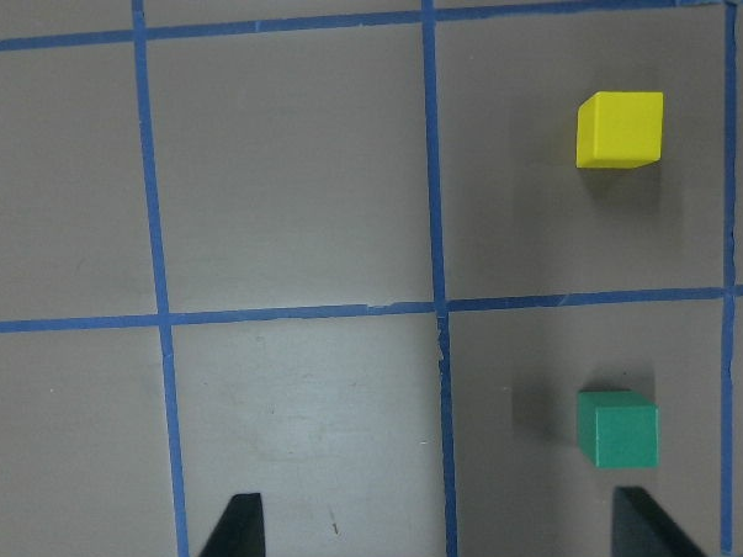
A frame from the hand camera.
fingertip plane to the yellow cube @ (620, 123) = 283 millimeters
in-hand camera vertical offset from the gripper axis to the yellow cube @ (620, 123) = 156 millimeters up
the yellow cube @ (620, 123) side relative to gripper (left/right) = right
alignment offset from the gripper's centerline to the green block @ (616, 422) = 161 millimeters right and 70 millimeters down
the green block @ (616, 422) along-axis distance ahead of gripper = 276 millimeters
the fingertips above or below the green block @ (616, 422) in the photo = below
